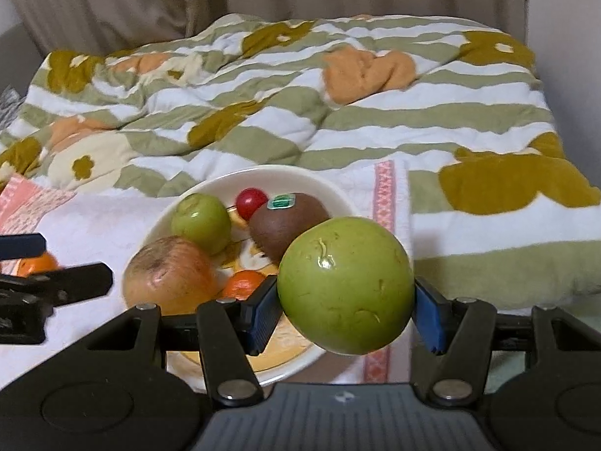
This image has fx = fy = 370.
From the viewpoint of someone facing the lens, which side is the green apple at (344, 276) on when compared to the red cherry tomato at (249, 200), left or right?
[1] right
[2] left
2
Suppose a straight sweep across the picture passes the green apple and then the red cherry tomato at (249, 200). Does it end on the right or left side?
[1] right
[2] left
2
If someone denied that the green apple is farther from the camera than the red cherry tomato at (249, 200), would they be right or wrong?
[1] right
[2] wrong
1
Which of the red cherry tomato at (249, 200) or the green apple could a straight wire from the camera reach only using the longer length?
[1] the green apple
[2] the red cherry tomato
2
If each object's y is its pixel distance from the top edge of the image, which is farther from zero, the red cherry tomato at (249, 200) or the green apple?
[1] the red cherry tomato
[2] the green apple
2
